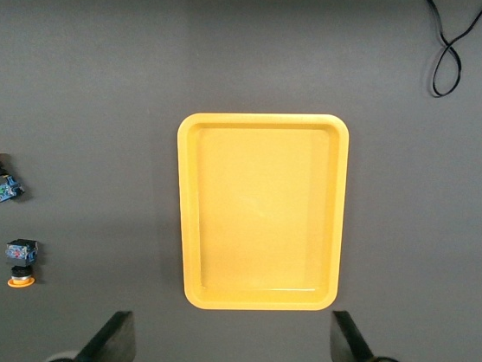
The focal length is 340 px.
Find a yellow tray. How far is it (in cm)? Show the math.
Location: (263, 212)
Opposite edges: (261, 309), (263, 114)
Span in pixels = sqrt((263 - 261)^2 + (309 - 114)^2) = 195 px
Real span: about 33.3 cm
Distance from the camera = focal length * real span / span in pixels = 340 * 33.3 / 195 = 58.1 cm
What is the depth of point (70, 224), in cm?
58.7
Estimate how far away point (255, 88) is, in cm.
52.6
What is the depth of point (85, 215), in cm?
58.3
